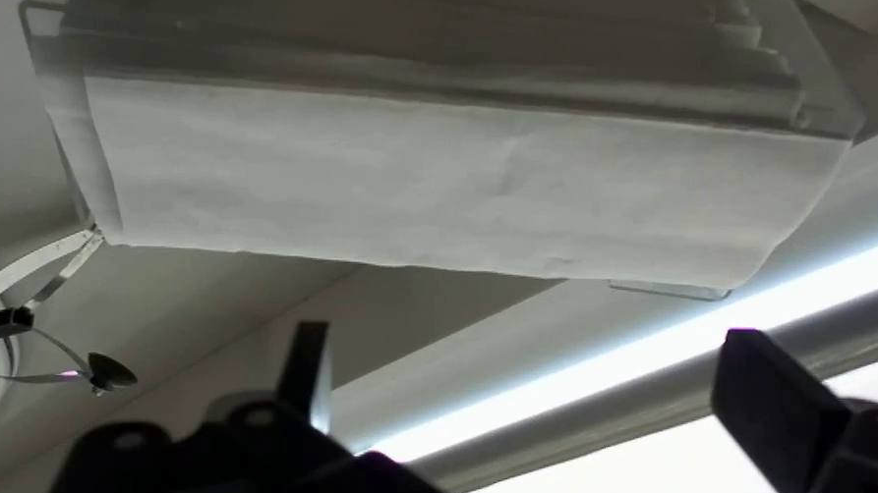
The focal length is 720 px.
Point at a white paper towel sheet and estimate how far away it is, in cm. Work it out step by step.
Position in the image: (261, 170)
Endpoints: (67, 155), (804, 215)
Size in the image = √((804 - 67)² + (215 - 155)²) = 739 px
Physical size ≈ 24.9 cm
Depth = focal length × physical size / size in the image = 720 × 24.9 / 739 = 24.3 cm
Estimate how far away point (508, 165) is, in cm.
23.5
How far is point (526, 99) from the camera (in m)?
0.218
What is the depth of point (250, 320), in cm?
62.7
